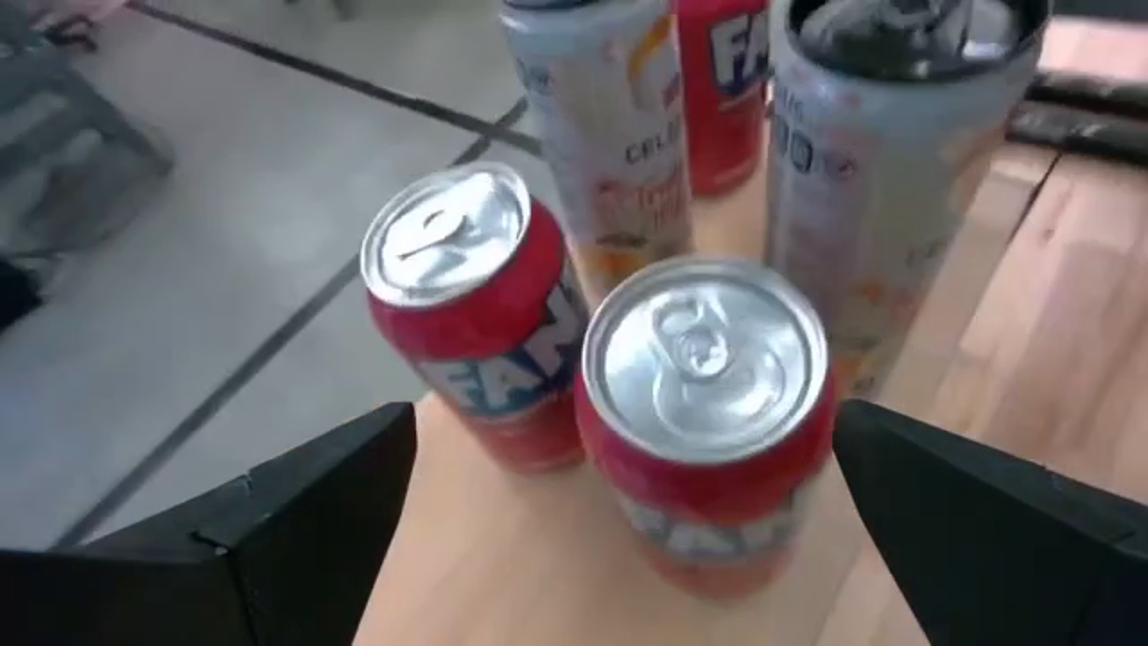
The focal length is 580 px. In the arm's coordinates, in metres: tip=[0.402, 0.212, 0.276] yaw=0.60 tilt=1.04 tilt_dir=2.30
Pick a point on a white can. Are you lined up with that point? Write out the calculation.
White can: pixel (592, 47)
Spot straight below the gripper: (648, 478)
Error right in the picture ~ -0.002 m
Error up in the picture ~ 0.120 m
Picture right, in the arm's axes = (cos(yaw), sin(yaw)) = (cos(0.60), sin(0.60)) = (0.825, 0.565)
Picture up, in the arm's axes = (-sin(yaw), cos(yaw)) = (-0.565, 0.825)
Move = error right * picture right + error up * picture up = -0.002 * (0.825, 0.565) + 0.120 * (-0.565, 0.825) = (-0.069, 0.098) m
Target = tip + move = (0.402, 0.212) + (-0.069, 0.098) = (0.333, 0.310) m
Distance to move = sqrt((-0.069)**2 + 0.098**2) = 0.120 m
Lined up (within 0.02 m)? 0.120 >= 0.02, so no
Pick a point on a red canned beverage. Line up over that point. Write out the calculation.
Red canned beverage: pixel (469, 275)
Spot straight below the gripper: (648, 478)
Error right in the picture ~ -0.043 m
Error up in the picture ~ 0.057 m
Picture right, in the arm's axes = (cos(yaw), sin(yaw)) = (cos(0.60), sin(0.60)) = (0.825, 0.565)
Picture up, in the arm's axes = (-sin(yaw), cos(yaw)) = (-0.565, 0.825)
Move = error right * picture right + error up * picture up = -0.043 * (0.825, 0.565) + 0.057 * (-0.565, 0.825) = (-0.068, 0.023) m
Target = tip + move = (0.402, 0.212) + (-0.068, 0.023) = (0.334, 0.235) m
Distance to move = sqrt((-0.068)**2 + 0.023**2) = 0.072 m
Lined up already (within 0.02 m)? 0.072 >= 0.02, so no
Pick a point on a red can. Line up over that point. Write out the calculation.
Red can: pixel (736, 47)
Spot straight below the gripper: (648, 478)
Error right in the picture ~ 0.051 m
Error up in the picture ~ 0.197 m
Picture right, in the arm's axes = (cos(yaw), sin(yaw)) = (cos(0.60), sin(0.60)) = (0.825, 0.565)
Picture up, in the arm's axes = (-sin(yaw), cos(yaw)) = (-0.565, 0.825)
Move = error right * picture right + error up * picture up = 0.051 * (0.825, 0.565) + 0.197 * (-0.565, 0.825) = (-0.069, 0.191) m
Target = tip + move = (0.402, 0.212) + (-0.069, 0.191) = (0.333, 0.403) m
Distance to move = sqrt((-0.069)**2 + 0.191**2) = 0.203 m
Lined up already (within 0.02 m)? 0.203 >= 0.02, so no
